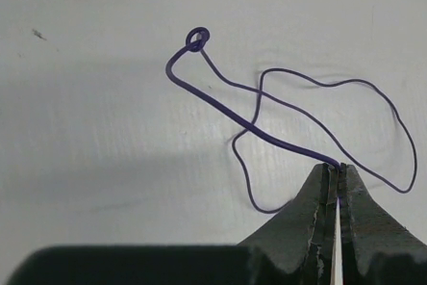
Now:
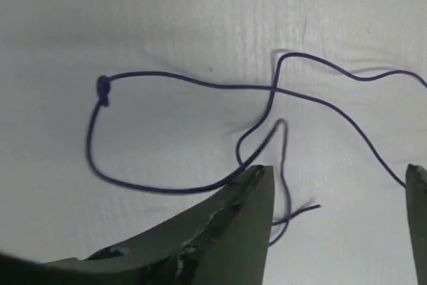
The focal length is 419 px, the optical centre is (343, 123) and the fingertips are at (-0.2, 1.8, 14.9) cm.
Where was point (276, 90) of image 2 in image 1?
[262, 96]
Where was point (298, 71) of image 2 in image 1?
[276, 83]
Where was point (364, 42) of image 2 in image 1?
[325, 60]
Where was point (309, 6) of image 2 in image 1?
[279, 37]
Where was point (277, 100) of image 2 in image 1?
[262, 106]
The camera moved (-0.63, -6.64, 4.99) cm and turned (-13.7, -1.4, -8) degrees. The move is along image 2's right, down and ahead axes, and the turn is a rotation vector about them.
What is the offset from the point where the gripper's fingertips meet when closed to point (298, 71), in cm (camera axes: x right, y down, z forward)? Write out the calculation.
Match in image 1: (276, 83)
Lens distortion: small
With the camera's turn undone = (276, 83) rotated by (13.7, 1.4, 8) degrees = (297, -31)
Shift in y = -31 - 71 = -102 px
Pixels from centre = -31 - 123 = -154 px
Depth = (focal length · move down - pixels from centre · move ahead) / shift = (419 · (-6.64) - (-154) · 4.99) / (-102) = (-2782.16 - (-768.46)) / (-102) = -2013.7 / (-102) = 19.7 cm
Right of the camera = (x - centre x) · depth / focal length = (298 - 343) · 19.7 / 419 = -2.1 cm
Down from the camera = (y - centre y) · depth / focal length = (71 - 123) · 19.7 / 419 = -2.4 cm
From the fingertips = (right, down, depth) - fingertips = (-2.1, -2.4, 19.7) - (-0.2, 1.8, 14.9) = (-1.9, -4.2, 4.8) cm
Between the fingers? no
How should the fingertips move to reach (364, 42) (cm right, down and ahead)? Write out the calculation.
Match in image 1: (325, 60)
Lens distortion: small
With the camera's turn undone = (325, 60) rotated by (13.7, 1.4, 8) degrees = (351, -49)
Shift in y = -49 - 42 = -91 px
Pixels from centre = -49 - 123 = -172 px
Depth = (focal length · move down - pixels from centre · move ahead) / shift = (419 · (-6.64) - (-172) · 4.99) / (-91) = (-2782.16 - (-858.28)) / (-91) = -1923.88 / (-91) = 21.1 cm
Right of the camera = (x - centre x) · depth / focal length = (364 - 343) · 21.1 / 419 = 1.1 cm
Down from the camera = (y - centre y) · depth / focal length = (42 - 123) · 21.1 / 419 = -4.1 cm
From the fingertips = (right, down, depth) - fingertips = (1.1, -4.1, 21.1) - (-0.2, 1.8, 14.9) = (1.3, -5.9, 6.2) cm
Between the fingers? no
